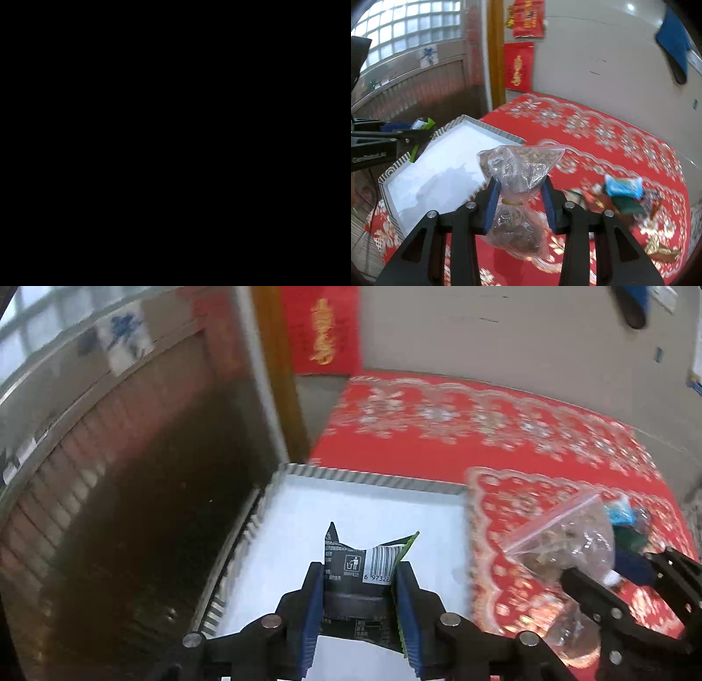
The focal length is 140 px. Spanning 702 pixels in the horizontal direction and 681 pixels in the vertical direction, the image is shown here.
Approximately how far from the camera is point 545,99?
560 mm

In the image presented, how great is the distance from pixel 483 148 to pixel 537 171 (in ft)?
0.801

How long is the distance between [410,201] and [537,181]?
28.1 centimetres

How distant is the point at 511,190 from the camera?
10.1 centimetres

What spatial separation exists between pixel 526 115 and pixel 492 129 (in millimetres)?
158

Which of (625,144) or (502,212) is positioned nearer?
(502,212)

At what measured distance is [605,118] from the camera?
464 mm

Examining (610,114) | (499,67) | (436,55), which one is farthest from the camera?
(499,67)

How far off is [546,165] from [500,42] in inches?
27.57

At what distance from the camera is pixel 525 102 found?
54.0 centimetres

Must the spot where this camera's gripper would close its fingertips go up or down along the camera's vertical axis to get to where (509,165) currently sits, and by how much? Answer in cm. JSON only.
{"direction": "up", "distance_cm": 1.9}

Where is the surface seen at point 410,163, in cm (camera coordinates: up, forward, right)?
(-5.2, 27.8, -29.9)

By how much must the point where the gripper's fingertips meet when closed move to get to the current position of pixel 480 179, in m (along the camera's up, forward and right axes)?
(-0.035, 0.129, -0.081)

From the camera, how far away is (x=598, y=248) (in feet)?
0.156

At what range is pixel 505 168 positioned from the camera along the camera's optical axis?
4.26 inches

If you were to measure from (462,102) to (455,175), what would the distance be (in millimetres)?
445

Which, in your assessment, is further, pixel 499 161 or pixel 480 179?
pixel 480 179

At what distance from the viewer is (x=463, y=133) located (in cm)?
37.1

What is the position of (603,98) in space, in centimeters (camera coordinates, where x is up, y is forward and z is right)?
(19.7, 47.5, 36.2)

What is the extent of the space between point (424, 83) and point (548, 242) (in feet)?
1.970

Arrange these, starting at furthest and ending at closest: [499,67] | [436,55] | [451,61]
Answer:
1. [499,67]
2. [451,61]
3. [436,55]

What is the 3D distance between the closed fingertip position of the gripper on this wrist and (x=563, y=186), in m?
0.154

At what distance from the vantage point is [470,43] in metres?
0.460

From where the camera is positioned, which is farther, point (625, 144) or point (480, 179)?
point (625, 144)

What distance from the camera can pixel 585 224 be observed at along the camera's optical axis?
57mm

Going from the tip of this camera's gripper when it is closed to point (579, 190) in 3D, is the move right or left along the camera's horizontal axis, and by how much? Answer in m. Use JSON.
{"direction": "right", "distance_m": 0.117}

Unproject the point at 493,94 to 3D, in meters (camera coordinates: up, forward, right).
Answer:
(0.272, 0.702, -0.142)
